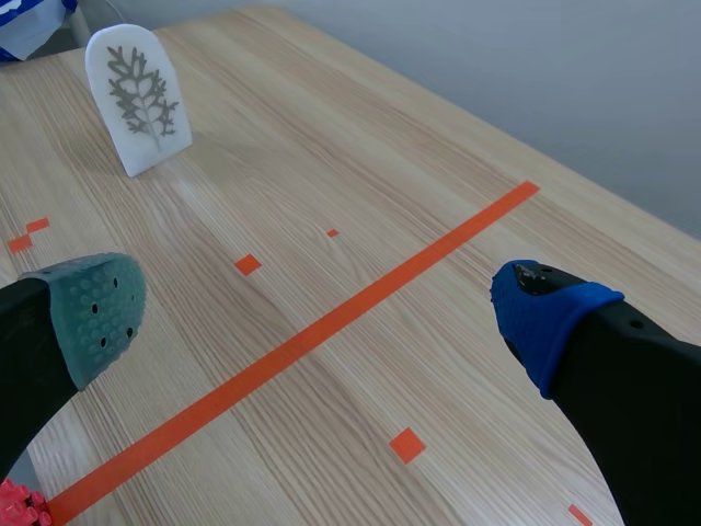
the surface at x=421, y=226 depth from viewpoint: 450 millimetres.
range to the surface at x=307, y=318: 372 millimetres.
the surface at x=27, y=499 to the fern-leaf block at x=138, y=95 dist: 370 millimetres.
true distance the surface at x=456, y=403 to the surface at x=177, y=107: 430 millimetres.
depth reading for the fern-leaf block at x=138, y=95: 446 millimetres.
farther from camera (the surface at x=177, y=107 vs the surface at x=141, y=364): The surface at x=177, y=107.
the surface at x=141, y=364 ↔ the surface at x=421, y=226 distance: 288 millimetres.
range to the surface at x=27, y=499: 264 millimetres.
